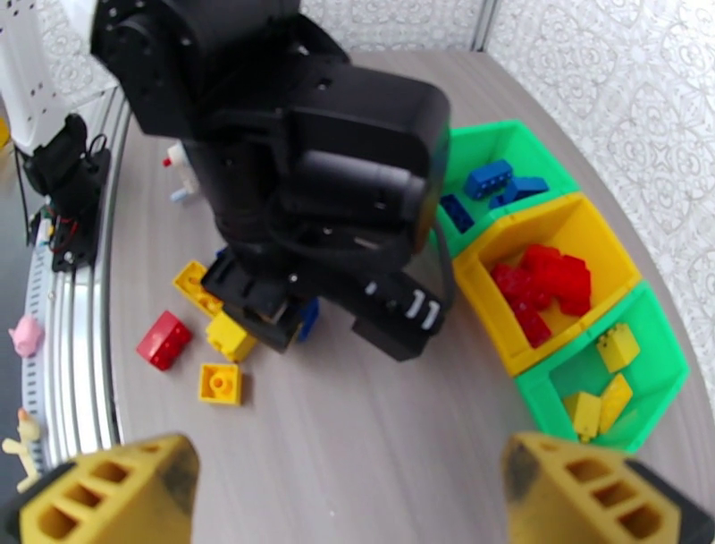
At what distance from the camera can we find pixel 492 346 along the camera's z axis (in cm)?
33.9

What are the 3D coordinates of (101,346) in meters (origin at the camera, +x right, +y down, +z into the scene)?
(-0.252, 0.070, 0.301)

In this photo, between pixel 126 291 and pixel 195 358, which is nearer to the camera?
pixel 195 358

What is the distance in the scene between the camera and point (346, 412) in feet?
0.984

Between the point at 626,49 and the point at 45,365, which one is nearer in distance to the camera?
the point at 45,365

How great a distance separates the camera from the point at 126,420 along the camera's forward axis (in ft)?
0.890

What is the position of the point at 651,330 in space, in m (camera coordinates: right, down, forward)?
(0.314, 0.058, 0.293)

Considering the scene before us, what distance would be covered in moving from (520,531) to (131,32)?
0.603ft

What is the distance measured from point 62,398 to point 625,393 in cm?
58.6

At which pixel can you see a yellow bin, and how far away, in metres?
[501,242], 0.336 metres

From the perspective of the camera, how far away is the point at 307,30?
0.129 metres

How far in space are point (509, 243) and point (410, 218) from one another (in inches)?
10.17

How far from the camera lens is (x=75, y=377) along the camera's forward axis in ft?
0.921

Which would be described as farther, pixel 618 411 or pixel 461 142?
pixel 461 142

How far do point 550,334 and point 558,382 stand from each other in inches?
2.06

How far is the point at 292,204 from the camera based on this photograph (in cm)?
14.3

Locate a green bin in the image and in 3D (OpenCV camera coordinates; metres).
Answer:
(582,367), at (0.238, 0.095, 0.328)

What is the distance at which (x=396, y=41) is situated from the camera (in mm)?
660

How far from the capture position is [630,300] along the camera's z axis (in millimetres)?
284
